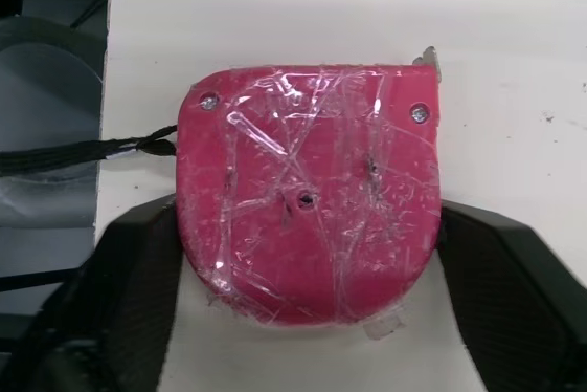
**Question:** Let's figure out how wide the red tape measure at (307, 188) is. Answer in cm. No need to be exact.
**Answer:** 5

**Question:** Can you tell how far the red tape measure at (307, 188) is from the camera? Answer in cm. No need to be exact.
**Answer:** 8

